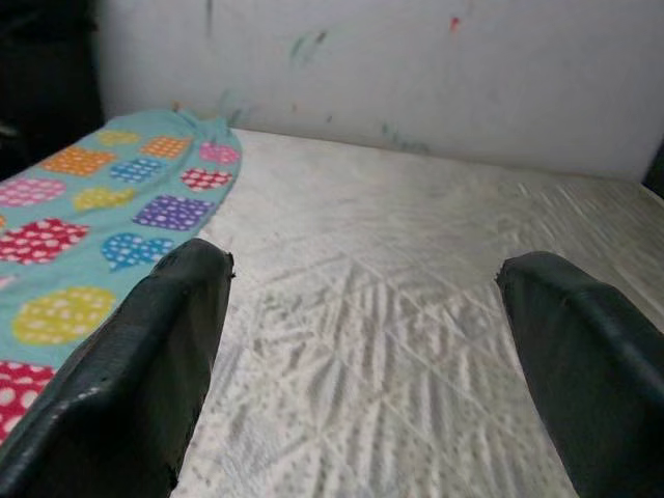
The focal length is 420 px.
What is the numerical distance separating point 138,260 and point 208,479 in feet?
1.324

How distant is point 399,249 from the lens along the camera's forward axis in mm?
812

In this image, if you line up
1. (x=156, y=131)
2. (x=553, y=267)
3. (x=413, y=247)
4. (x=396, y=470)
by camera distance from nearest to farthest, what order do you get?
(x=553, y=267), (x=396, y=470), (x=413, y=247), (x=156, y=131)

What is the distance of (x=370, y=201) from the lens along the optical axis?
0.974 m

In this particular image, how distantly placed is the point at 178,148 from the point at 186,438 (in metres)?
1.113

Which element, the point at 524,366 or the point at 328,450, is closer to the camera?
the point at 524,366

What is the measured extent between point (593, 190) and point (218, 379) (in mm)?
1140

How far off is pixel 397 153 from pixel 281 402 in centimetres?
94.1

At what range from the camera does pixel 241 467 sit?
0.428 meters

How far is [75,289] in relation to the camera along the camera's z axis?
0.621 metres

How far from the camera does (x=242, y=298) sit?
646 millimetres

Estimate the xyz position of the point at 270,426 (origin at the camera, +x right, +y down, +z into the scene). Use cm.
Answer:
(-7.1, 20.4, 46.9)

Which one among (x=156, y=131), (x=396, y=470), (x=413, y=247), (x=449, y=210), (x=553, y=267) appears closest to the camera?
(x=553, y=267)

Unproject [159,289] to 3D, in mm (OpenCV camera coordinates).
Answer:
(-29, 8, 70)

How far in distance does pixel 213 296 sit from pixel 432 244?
79.2 cm

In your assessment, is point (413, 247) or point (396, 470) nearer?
point (396, 470)

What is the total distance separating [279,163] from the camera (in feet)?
3.650

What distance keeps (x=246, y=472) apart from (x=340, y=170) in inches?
32.37

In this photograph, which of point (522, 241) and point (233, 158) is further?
point (233, 158)

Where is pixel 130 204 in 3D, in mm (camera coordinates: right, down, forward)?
(-409, -80, 843)

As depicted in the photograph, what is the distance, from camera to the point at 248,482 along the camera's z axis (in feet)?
1.363

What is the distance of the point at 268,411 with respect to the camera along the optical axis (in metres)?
0.485

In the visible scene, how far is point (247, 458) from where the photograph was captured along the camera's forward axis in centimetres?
43.7
